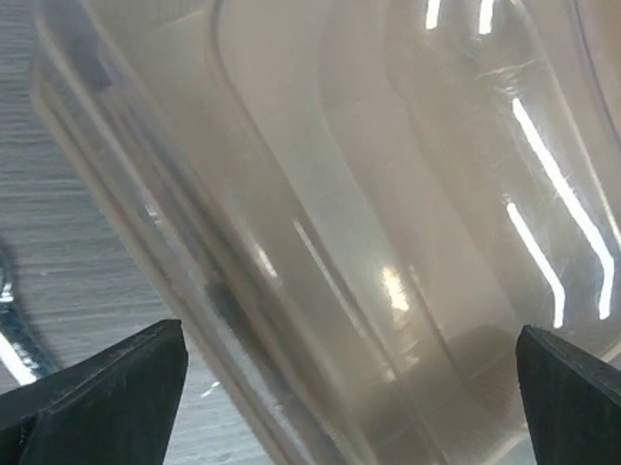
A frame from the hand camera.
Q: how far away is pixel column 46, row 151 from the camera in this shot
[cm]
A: 30.5
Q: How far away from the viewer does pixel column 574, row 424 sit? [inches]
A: 4.1
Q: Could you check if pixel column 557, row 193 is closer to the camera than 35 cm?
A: Yes
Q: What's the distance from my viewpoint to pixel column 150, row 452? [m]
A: 0.125
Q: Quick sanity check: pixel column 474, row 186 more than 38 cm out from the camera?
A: No
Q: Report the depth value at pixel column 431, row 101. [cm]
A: 16.3
